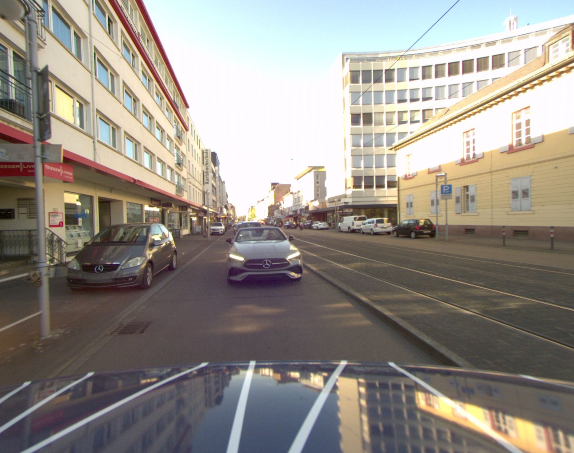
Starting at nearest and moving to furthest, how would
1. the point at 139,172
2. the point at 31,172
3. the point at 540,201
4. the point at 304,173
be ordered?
1. the point at 31,172
2. the point at 139,172
3. the point at 540,201
4. the point at 304,173

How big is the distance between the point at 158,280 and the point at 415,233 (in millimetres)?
18699

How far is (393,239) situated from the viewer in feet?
69.4

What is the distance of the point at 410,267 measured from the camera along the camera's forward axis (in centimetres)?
882

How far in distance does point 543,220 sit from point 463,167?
671 cm

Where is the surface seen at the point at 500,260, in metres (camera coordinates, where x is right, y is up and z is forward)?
(7.54, -1.23, 10.83)

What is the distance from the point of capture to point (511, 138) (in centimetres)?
1849

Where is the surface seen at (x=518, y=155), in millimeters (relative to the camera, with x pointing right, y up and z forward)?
(13590, 4221, 18114)

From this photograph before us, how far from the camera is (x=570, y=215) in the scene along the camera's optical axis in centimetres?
1569

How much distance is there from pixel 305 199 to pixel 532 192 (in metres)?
55.0

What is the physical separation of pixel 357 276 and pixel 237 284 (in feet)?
11.6

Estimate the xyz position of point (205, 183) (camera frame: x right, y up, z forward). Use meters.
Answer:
(-14.78, 7.62, 46.05)

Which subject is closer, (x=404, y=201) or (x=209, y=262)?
(x=209, y=262)

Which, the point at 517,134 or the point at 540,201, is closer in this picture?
the point at 540,201

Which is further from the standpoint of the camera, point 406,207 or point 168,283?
point 406,207

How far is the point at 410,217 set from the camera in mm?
28470

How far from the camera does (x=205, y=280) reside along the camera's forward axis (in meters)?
7.60

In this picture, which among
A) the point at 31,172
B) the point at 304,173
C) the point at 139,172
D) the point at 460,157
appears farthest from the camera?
the point at 304,173

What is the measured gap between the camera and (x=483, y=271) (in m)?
8.30

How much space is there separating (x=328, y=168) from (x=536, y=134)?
3592 centimetres

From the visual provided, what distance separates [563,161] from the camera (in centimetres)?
1595

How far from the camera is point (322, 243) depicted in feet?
57.0

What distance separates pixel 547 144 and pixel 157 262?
2067cm
